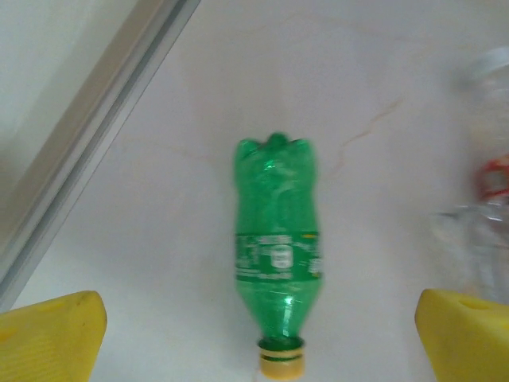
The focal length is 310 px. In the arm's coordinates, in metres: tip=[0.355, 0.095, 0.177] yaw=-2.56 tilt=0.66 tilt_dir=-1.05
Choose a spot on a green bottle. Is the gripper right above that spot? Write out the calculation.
Green bottle: pixel (277, 255)
Spot straight below the gripper: (252, 280)
Error right in the image ≈ 0.016 m
Error up in the image ≈ 0.016 m
Image right, in the arm's axes = (cos(yaw), sin(yaw)) = (cos(-2.56), sin(-2.56)) = (-0.836, -0.549)
Image up, in the arm's axes = (-sin(yaw), cos(yaw)) = (0.549, -0.836)
Move = error right · image right + error up · image up = 0.016 · (-0.836, -0.549) + 0.016 · (0.549, -0.836) = (-0.005, -0.022) m
New position = tip + move = (0.355, 0.095) + (-0.005, -0.022) = (0.350, 0.073) m
Distance to move = √((-0.005)² + (-0.022)²) = 0.023 m
Lined up (within 0.02 m)? 0.023 ≥ 0.02, so no
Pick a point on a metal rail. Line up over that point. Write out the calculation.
Metal rail: pixel (96, 143)
Spot straight below the gripper: (252, 280)
Error right in the image ≈ -0.132 m
Error up in the image ≈ 0.111 m
Image right, in the arm's axes = (cos(yaw), sin(yaw)) = (cos(-2.56), sin(-2.56)) = (-0.836, -0.549)
Image up, in the arm's axes = (-sin(yaw), cos(yaw)) = (0.549, -0.836)
Move = error right · image right + error up · image up = -0.132 · (-0.836, -0.549) + 0.111 · (0.549, -0.836) = (0.171, -0.020) m
New position = tip + move = (0.355, 0.095) + (0.171, -0.020) = (0.526, 0.075) m
Distance to move = √(0.171² + (-0.020)²) = 0.172 m
Already lined up (within 0.02 m)? 0.172 ≥ 0.02, so no
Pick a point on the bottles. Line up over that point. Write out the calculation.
Bottles: pixel (477, 231)
Spot straight below the gripper: (252, 280)
Error right in the image ≈ 0.178 m
Error up in the image ≈ 0.032 m
Image right, in the arm's axes = (cos(yaw), sin(yaw)) = (cos(-2.56), sin(-2.56)) = (-0.836, -0.549)
Image up, in the arm's axes = (-sin(yaw), cos(yaw)) = (0.549, -0.836)
Move = error right · image right + error up · image up = 0.178 · (-0.836, -0.549) + 0.032 · (0.549, -0.836) = (-0.131, -0.124) m
New position = tip + move = (0.355, 0.095) + (-0.131, -0.124) = (0.224, -0.029) m
Distance to move = √((-0.131)² + (-0.124)²) = 0.180 m
Already lined up (within 0.02 m)? 0.180 ≥ 0.02, so no
